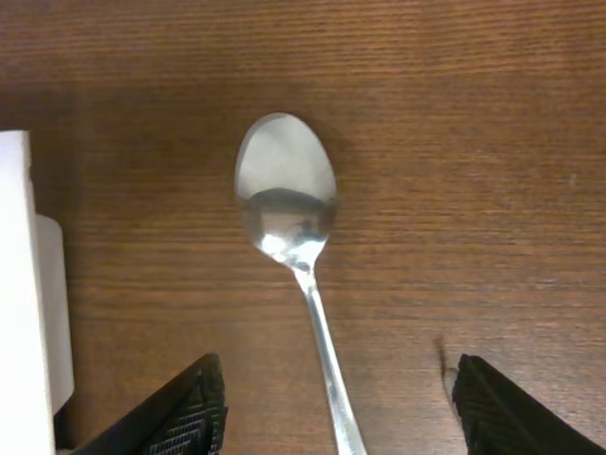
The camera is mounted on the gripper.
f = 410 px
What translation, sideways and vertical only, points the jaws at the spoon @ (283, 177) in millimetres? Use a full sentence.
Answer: In the wrist camera view, aligning the jaws with the spoon @ (283, 177) takes a move of 22 millimeters to the left and 20 millimeters up.
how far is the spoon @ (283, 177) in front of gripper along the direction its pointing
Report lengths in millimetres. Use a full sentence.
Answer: The along-axis distance from the fingertips to the spoon @ (283, 177) works out to 89 millimeters.
